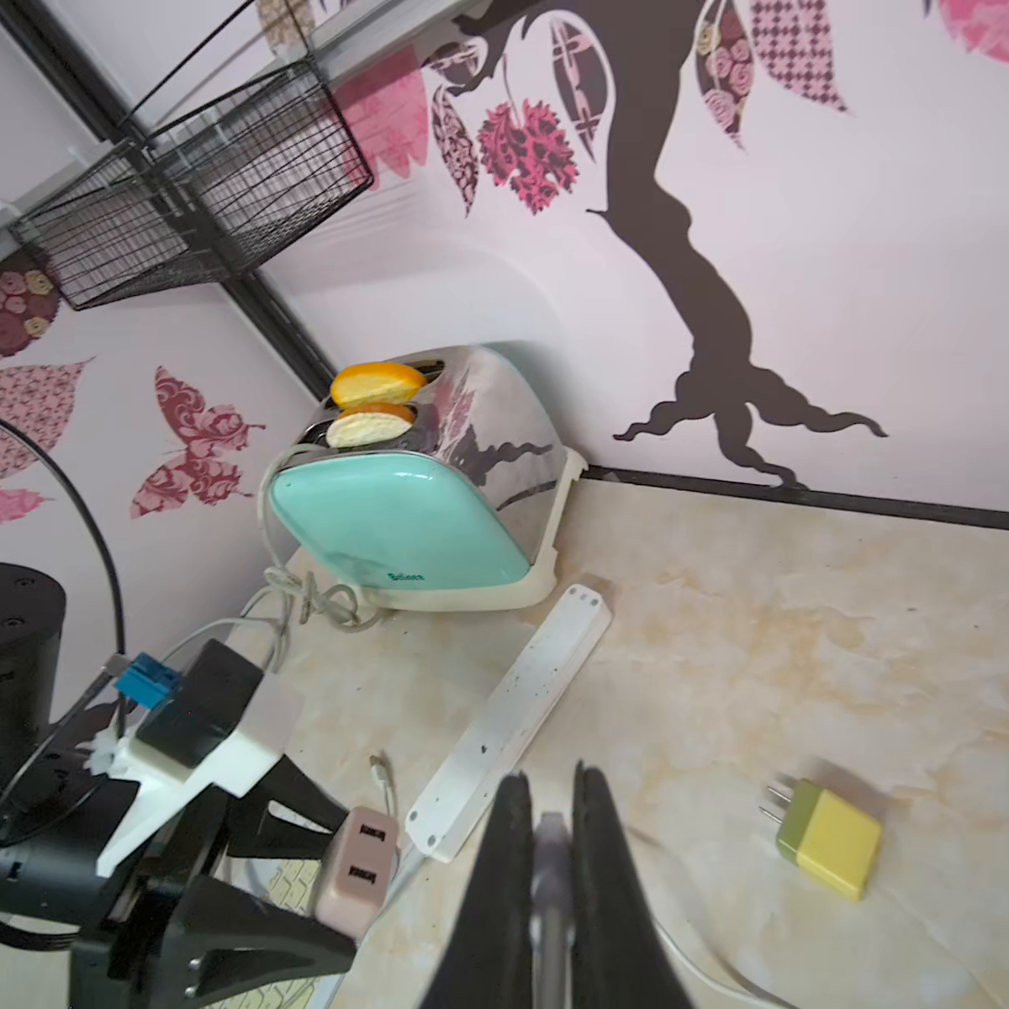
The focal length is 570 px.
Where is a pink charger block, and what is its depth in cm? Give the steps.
Location: (356, 867)
Opposite edges: (323, 861), (389, 883)
Apparent span = sqrt((389 - 323)^2 + (883 - 861)^2) = 70 px
True span: about 3.1 cm
Depth = focal length * true span / apparent span = 570 * 3.1 / 70 = 25.2 cm
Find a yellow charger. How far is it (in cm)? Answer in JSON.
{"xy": [827, 835], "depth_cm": 32.1}
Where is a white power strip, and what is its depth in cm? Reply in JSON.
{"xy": [452, 804], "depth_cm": 42.7}
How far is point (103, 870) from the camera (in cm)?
22.9
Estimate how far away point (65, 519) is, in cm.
63.7
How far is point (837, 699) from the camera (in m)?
0.387
